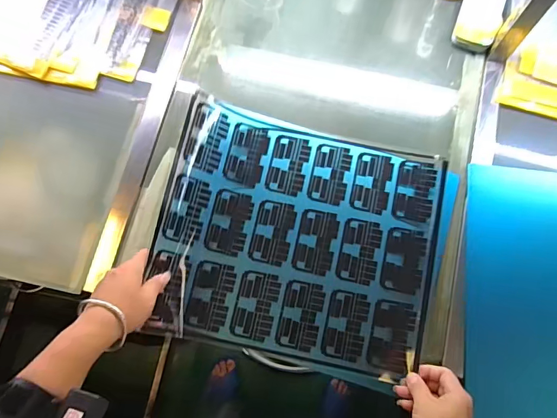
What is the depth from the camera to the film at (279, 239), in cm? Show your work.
Edge pixels: (159, 212), (431, 281)
Actual size across the line of sight ~ 38.5 cm
Size in pixels = sqrt((431 - 159)**2 + (281 - 212)**2) = 281 px
Focal length ~ 400 px
Depth = focal length * actual size / size in pixels = 400 * 38.5 / 281 = 54.8 cm
